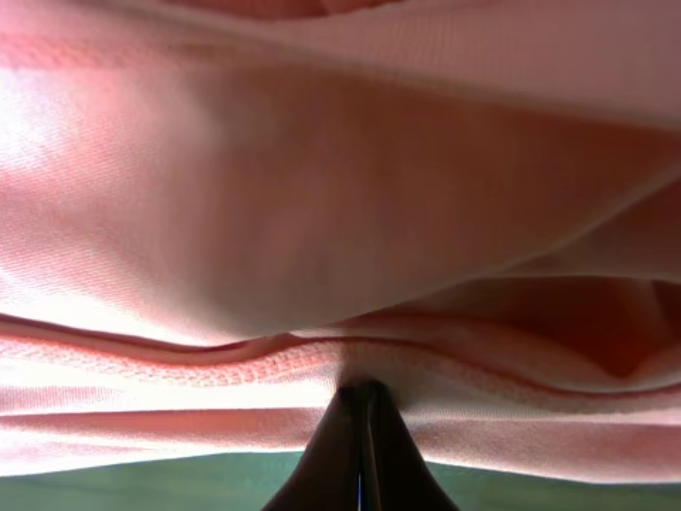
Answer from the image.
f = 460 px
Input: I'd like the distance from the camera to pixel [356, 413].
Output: 3.1 in, roughly.
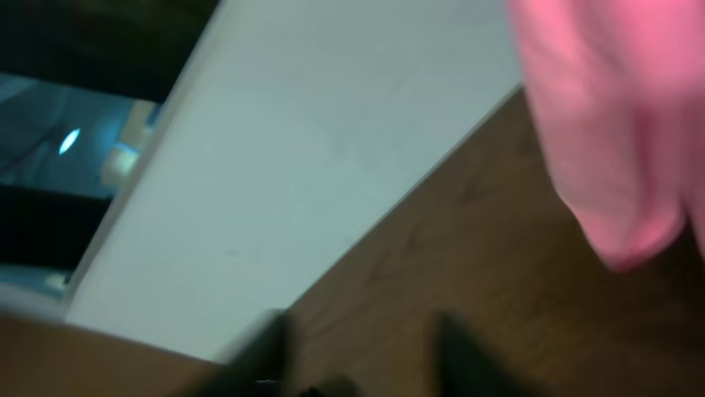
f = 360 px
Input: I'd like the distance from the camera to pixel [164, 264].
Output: 25.7 in, roughly.
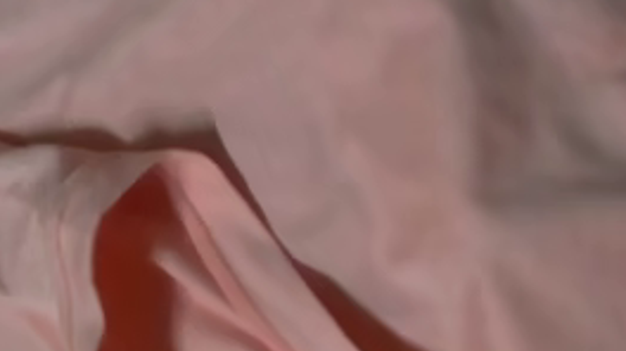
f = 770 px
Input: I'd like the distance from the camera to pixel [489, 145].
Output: 7.8 in, roughly.
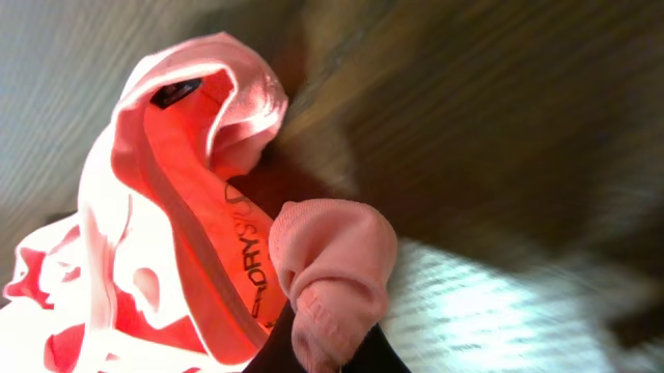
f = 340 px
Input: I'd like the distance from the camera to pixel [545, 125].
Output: 3.3 in, roughly.
